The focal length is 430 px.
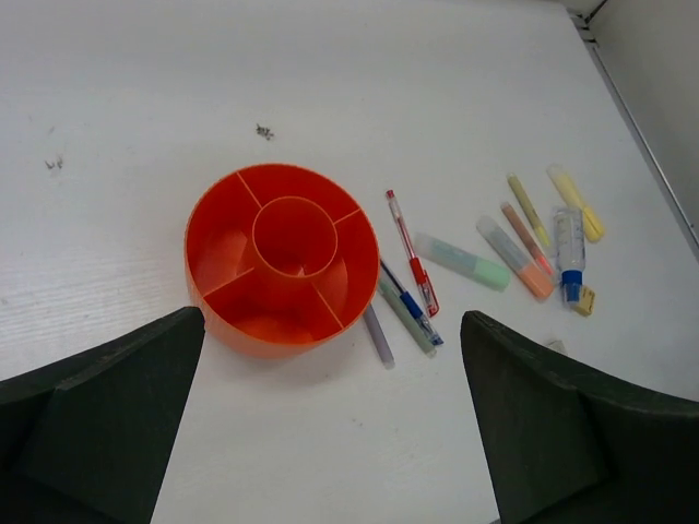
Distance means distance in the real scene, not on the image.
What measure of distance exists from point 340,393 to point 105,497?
31.0 cm

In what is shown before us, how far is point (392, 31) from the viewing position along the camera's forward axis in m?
0.583

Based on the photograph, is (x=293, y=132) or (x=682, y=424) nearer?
(x=682, y=424)

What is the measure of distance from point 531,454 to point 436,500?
1.125ft

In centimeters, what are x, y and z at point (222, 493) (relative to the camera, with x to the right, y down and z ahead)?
(-9.6, 17.7, 33.2)

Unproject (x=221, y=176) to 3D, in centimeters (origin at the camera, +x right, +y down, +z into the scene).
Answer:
(-12.3, -9.2, 42.4)

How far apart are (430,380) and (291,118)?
319mm

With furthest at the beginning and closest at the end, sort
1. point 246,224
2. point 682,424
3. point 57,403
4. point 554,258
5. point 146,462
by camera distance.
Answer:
point 554,258
point 246,224
point 146,462
point 57,403
point 682,424

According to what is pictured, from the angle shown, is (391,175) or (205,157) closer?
(205,157)

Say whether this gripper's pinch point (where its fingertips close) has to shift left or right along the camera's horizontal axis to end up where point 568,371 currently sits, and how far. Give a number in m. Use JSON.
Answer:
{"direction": "right", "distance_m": 0.052}

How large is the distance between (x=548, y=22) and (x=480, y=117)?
12.13 inches

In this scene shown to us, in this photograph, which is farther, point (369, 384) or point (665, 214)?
point (665, 214)

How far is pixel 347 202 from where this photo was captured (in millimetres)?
352

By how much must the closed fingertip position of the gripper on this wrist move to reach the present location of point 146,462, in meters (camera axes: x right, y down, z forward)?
(-0.046, 0.033, -0.040)

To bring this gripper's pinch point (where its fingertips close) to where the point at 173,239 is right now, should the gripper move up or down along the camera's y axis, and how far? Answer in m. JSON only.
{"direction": "up", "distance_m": 0.043}

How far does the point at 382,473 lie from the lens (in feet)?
1.243

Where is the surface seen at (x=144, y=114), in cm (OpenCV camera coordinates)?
(-19.8, -15.3, 41.9)

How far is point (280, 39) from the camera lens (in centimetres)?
51.0

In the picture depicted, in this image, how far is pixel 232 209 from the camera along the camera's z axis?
346 millimetres

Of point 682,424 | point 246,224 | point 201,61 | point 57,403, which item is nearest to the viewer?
point 682,424

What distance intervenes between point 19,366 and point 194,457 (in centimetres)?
14.8

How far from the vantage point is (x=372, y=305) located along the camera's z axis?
1.416 feet

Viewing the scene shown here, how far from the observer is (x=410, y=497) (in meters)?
0.380

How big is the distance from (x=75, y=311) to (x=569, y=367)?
36.4cm

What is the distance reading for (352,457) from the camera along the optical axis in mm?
374

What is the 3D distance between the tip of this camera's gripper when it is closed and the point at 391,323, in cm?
29.0

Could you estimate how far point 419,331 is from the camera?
0.429 metres
